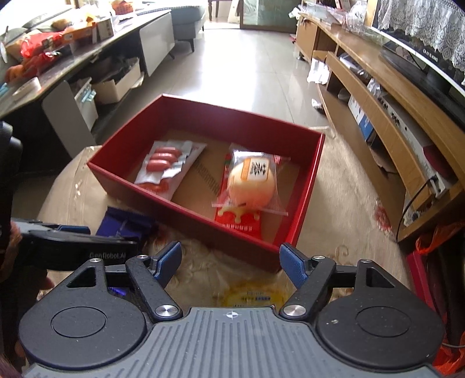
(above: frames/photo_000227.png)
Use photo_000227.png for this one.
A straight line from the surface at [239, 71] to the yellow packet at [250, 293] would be 125.7 cm long.
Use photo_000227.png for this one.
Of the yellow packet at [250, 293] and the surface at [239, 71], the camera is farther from the surface at [239, 71].
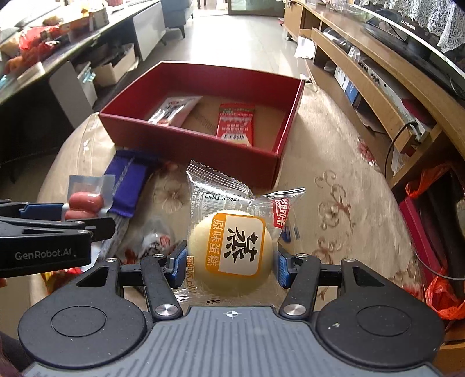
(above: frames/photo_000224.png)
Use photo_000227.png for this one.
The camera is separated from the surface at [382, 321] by 4.3 cm.
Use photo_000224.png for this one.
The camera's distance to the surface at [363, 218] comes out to 25.0 cm.
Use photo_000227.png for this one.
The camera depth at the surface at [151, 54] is 89.3 cm.
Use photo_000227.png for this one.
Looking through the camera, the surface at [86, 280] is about 6.9 cm away.
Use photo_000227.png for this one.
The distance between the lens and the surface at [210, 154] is 33.6 cm.
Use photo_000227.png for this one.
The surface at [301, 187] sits 28.0 cm from the camera.
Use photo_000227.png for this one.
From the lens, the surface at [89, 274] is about 7.2 cm away.
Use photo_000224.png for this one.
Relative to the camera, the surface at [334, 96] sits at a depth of 65.3 cm.
